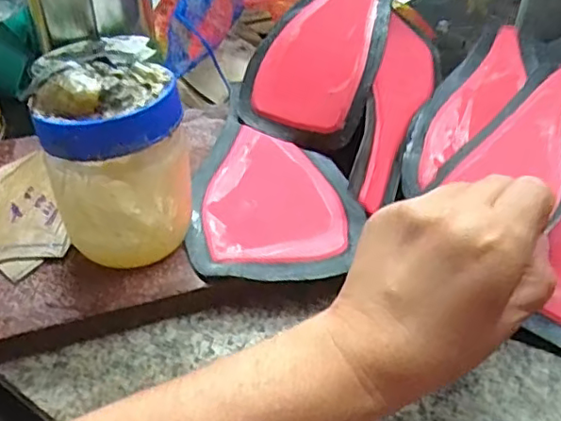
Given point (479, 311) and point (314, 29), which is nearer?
point (479, 311)

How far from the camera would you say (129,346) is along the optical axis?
33.0cm

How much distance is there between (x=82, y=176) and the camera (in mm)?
295

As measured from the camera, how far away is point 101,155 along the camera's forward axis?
28.2 cm

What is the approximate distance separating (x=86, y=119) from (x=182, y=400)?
13.6 cm

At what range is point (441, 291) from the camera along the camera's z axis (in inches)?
9.77

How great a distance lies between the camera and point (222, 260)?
34.7 centimetres

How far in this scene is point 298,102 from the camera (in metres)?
0.426

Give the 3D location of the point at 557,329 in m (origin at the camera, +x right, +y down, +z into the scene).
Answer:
(0.155, 0.067, 0.338)

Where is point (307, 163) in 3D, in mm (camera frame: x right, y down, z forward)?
(19, -32, 411)

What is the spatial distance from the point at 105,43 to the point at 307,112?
19.7cm

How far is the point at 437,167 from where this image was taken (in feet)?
1.331

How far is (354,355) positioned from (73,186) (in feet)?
0.532

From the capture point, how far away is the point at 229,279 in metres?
0.345

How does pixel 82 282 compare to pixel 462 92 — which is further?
pixel 462 92

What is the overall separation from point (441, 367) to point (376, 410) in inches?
1.28

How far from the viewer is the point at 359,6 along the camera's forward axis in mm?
426

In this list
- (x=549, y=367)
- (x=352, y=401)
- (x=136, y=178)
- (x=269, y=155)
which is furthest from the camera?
(x=269, y=155)

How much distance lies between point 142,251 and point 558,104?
0.282 m

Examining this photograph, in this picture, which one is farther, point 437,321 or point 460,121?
point 460,121

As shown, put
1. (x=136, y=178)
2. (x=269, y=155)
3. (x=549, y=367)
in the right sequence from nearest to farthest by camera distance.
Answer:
(x=136, y=178) → (x=549, y=367) → (x=269, y=155)

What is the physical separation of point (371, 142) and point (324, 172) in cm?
3.9

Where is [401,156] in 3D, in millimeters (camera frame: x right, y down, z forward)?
(82, -37, 411)
